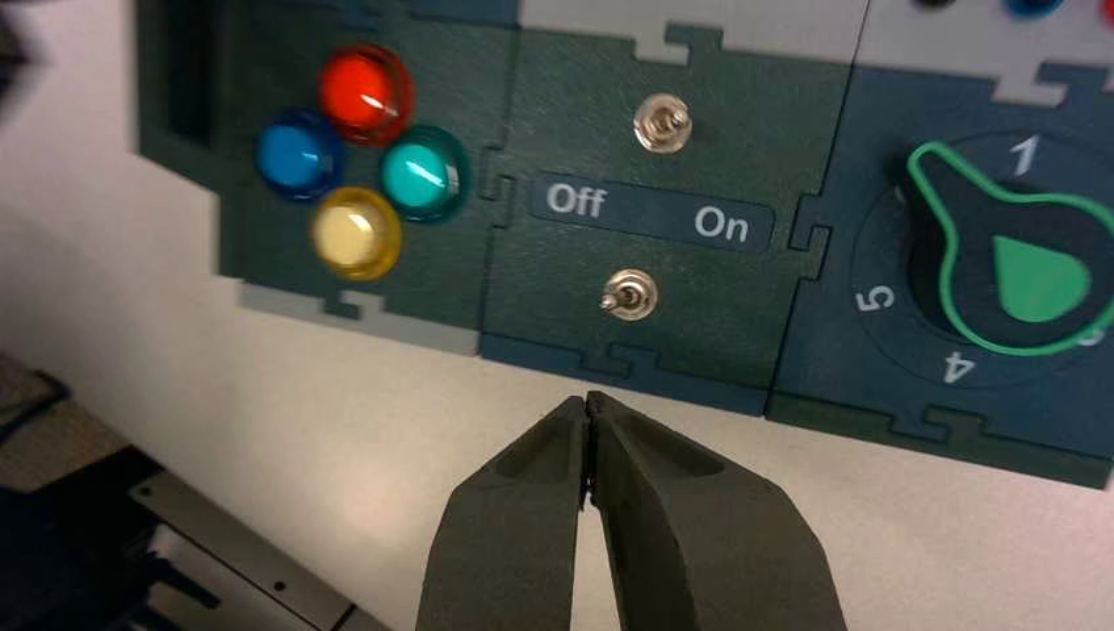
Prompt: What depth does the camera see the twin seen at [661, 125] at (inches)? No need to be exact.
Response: It's roughly 7 inches from the lens.

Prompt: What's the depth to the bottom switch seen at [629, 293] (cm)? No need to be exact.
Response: About 18 centimeters from the camera.

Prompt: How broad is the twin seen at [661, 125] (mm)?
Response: The twin seen at [661, 125]: about 18 millimeters.

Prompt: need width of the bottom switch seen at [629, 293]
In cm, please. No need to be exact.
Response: Something like 2 centimeters.

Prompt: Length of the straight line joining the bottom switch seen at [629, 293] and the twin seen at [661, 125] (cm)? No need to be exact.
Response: Around 5 centimeters.

